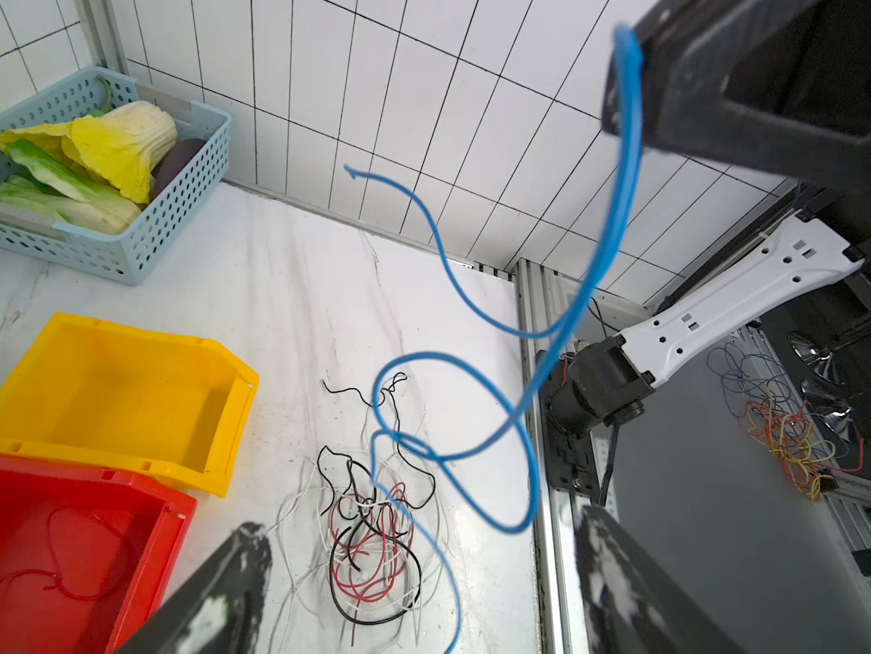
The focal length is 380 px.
The yellow bin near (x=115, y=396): still ahead of the fingertips after they advance 400 mm in the direction they face? Format: JSON
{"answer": false}
Measure the sideways offset of the yellow bin from the jaws. Give it in mm. Format: JSON Count right as positive.
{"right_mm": -287}
